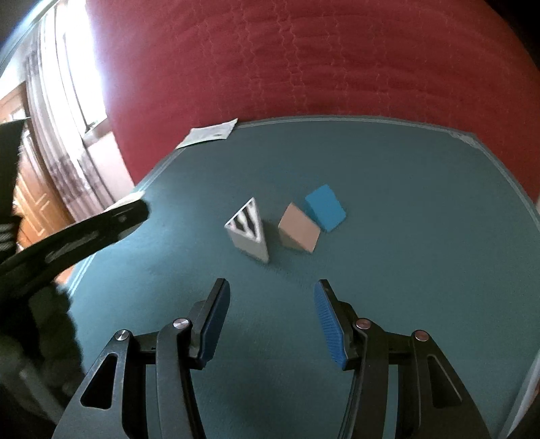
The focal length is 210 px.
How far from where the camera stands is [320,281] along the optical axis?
0.11 meters

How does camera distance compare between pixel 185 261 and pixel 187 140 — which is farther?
pixel 187 140

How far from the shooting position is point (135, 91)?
437 mm

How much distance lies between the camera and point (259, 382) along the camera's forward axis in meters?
0.11

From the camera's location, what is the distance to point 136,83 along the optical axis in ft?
1.37

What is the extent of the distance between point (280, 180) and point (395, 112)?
33.9 cm

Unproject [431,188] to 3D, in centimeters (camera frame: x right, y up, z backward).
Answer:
(20.5, 5.1, -20.2)

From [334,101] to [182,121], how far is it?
1.305 feet

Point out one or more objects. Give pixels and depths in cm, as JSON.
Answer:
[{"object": "white triangular block", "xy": [248, 232], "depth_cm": 17.7}]

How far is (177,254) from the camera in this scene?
210mm

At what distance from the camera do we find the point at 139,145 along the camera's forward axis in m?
0.58

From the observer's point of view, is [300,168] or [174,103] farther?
[174,103]

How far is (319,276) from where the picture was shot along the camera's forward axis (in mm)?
161

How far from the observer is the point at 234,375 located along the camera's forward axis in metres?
0.12

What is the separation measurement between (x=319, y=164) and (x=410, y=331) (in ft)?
0.77

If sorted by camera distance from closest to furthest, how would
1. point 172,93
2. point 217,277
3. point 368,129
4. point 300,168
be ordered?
point 217,277 → point 300,168 → point 368,129 → point 172,93

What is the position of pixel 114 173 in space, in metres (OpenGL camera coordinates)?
(-1.310, 0.464, -1.362)

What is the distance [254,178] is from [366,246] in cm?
17.4
